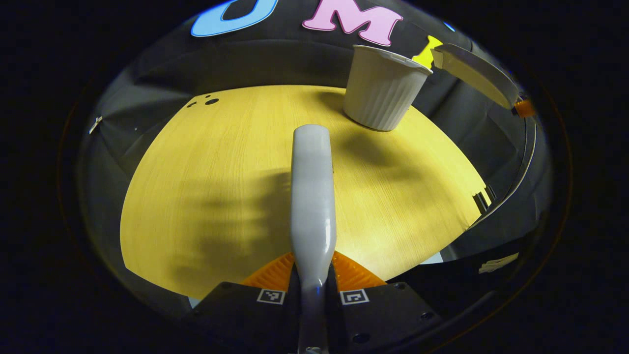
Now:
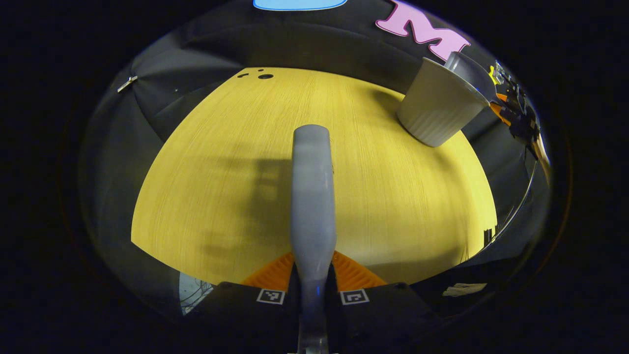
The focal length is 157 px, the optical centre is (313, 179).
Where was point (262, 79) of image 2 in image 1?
[208, 105]
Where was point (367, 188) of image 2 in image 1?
hidden
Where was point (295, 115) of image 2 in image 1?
[237, 132]
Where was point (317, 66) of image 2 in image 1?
[260, 82]
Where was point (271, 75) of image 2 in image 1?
[217, 100]
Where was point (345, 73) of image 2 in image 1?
[288, 82]
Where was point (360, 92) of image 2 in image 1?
[303, 97]
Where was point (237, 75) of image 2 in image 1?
[186, 106]
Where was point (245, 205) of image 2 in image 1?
[201, 225]
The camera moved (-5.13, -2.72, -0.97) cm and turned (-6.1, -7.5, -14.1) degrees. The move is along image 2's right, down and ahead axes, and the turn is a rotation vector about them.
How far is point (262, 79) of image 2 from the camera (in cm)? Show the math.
In image 1: (208, 105)
Lens distortion: too large to triangulate
Estimated depth ~ 42.6 cm
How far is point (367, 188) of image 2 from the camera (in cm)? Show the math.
In image 1: hidden, so can't triangulate
Estimated depth ~ 27.3 cm
